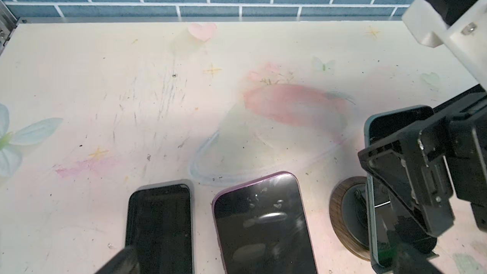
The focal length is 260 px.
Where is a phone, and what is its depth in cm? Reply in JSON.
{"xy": [259, 209], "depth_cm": 20.2}
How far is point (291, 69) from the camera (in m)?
0.452
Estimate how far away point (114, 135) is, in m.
0.362
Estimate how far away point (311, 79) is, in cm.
44.5
